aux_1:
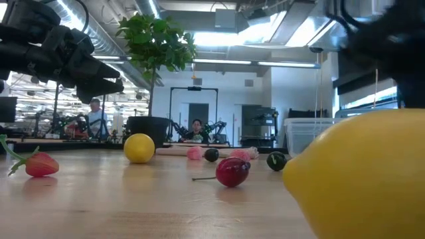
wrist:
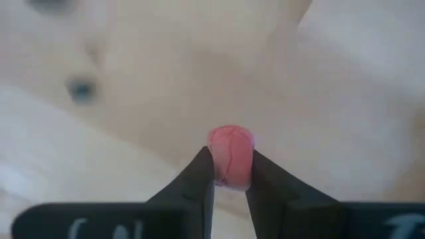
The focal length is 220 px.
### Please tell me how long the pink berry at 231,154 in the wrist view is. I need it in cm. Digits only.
2.7

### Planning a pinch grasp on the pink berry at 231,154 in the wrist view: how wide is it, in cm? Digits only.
1.7

